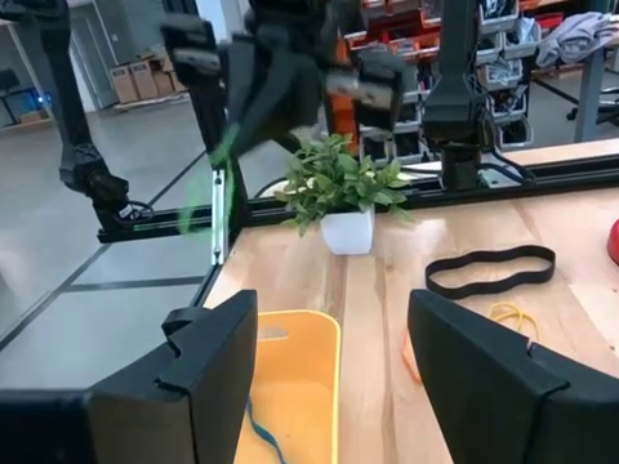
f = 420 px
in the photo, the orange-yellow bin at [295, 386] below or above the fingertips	below
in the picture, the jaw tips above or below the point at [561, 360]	above
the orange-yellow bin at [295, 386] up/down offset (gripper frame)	0.21 metres down
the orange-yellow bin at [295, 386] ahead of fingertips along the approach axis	0.22 metres
